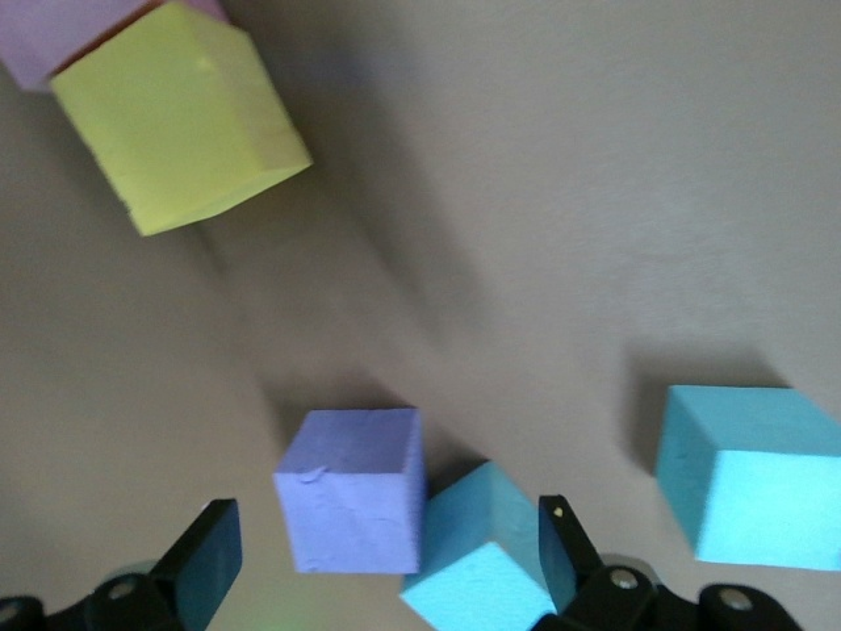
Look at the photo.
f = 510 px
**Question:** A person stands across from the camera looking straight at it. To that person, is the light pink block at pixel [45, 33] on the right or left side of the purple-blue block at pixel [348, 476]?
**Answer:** right

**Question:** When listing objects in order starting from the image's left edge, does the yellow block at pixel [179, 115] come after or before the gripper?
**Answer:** before

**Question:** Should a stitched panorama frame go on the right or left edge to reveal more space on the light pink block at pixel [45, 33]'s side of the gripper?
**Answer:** left

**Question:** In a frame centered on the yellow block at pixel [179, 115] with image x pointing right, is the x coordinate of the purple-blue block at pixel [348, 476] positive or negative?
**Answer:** positive

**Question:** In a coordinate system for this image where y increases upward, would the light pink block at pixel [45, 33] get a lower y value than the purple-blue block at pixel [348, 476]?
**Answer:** no

